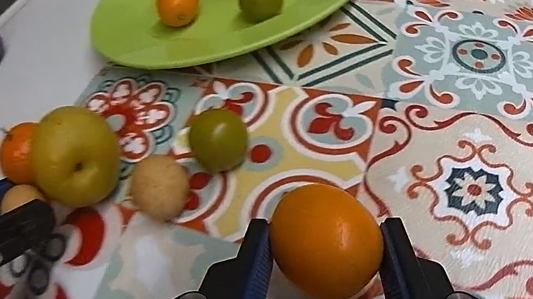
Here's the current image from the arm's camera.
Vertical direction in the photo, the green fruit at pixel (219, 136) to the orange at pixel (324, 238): down.
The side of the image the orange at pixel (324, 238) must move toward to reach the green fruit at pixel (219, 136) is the left.
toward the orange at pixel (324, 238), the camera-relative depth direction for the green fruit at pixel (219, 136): closer
